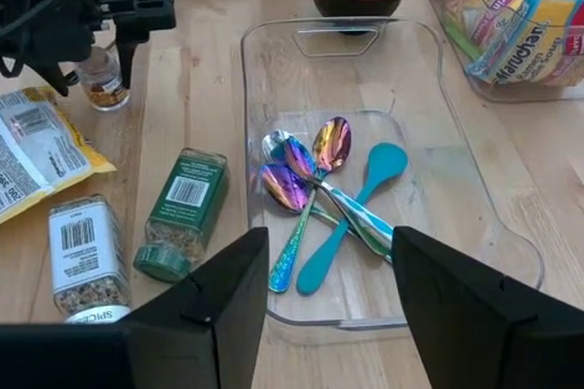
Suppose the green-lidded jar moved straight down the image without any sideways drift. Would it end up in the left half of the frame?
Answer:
yes
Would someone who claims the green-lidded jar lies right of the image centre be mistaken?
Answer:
yes
